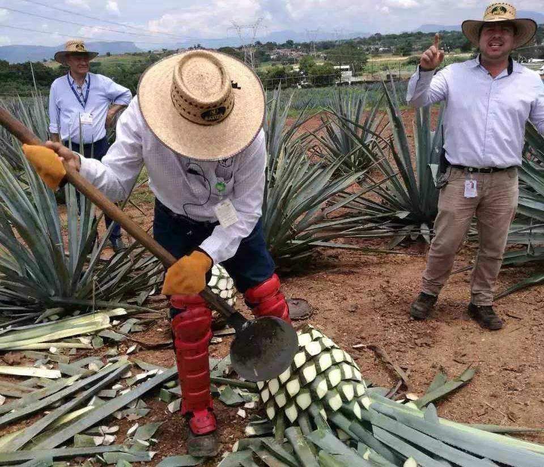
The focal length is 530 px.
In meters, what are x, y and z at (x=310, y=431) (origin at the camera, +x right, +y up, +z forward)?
(0.14, -0.71, 1.91)

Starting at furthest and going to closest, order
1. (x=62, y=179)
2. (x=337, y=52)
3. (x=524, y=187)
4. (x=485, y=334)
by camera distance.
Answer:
(x=337, y=52)
(x=524, y=187)
(x=485, y=334)
(x=62, y=179)

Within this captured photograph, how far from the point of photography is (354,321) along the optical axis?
3125 mm

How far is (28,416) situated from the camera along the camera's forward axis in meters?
2.21

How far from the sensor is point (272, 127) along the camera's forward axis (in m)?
4.78

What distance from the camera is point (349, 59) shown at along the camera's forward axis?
33875mm

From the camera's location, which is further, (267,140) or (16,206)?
(267,140)

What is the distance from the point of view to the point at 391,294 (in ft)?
11.2

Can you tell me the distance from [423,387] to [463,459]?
0.75 m

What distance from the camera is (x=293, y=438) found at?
1.84 metres

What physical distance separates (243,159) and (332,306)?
1.67 meters

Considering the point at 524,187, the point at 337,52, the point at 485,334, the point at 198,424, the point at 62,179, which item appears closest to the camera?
the point at 62,179

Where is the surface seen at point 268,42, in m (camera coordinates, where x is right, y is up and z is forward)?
(-0.43, 26.53, 74.12)

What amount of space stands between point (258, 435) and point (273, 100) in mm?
3540

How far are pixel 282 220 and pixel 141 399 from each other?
1620mm

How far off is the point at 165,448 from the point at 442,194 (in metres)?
1.92

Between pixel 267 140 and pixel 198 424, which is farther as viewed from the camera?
pixel 267 140

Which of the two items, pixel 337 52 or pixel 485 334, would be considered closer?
pixel 485 334

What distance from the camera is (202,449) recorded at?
6.48 ft

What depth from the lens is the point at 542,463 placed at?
1.68 meters

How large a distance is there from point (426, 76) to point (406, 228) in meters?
1.77

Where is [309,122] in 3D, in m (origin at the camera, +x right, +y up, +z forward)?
(0.92, 2.75, 13.20)

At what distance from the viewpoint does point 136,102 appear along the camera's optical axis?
1785mm
